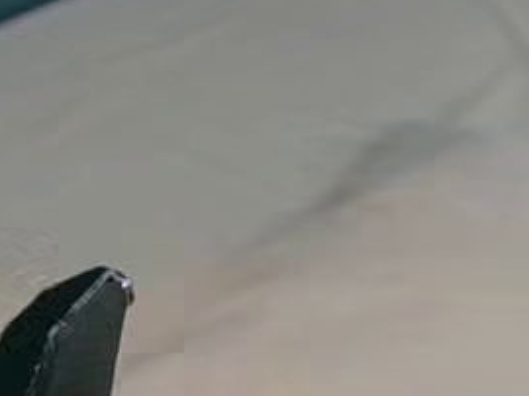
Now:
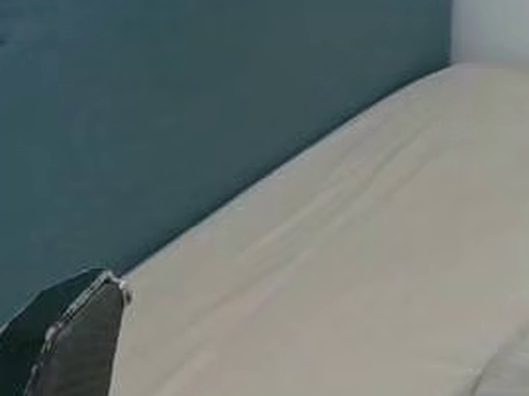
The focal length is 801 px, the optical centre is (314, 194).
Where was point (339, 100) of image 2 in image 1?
out of view
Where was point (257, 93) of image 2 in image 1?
out of view
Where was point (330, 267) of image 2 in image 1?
[258, 36]
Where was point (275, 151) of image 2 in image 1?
out of view
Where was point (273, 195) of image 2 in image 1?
out of view
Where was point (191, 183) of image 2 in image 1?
out of view
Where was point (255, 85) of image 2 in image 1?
out of view
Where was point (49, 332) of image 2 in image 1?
on the gripper
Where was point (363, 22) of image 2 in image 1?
out of view
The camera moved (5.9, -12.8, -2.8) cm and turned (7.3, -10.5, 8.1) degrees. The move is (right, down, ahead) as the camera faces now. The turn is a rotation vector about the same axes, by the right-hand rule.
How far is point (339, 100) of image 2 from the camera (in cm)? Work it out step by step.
Match in image 1: out of view, so can't triangulate
Estimated depth ~ 100.1 cm
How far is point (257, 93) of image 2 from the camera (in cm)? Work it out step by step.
Match in image 1: out of view, so can't triangulate
Estimated depth ~ 89.5 cm
